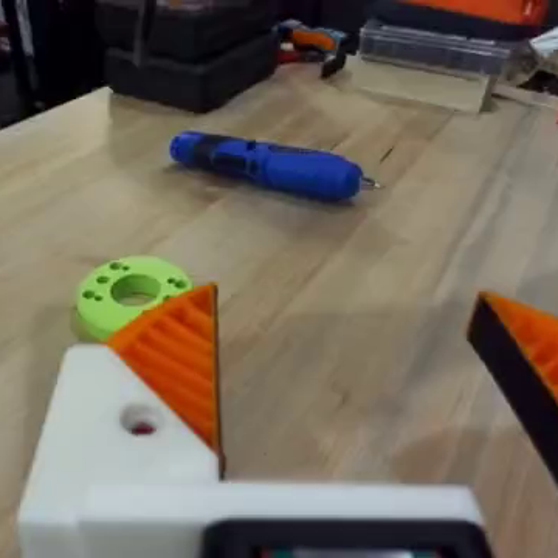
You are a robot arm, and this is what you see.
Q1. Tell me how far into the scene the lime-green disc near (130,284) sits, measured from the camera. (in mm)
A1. about 443 millimetres

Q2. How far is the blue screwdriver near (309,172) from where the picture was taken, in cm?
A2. about 55.2 centimetres

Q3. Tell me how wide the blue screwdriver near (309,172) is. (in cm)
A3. about 4.1 centimetres

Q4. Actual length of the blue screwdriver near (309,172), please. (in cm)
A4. about 22.6 centimetres

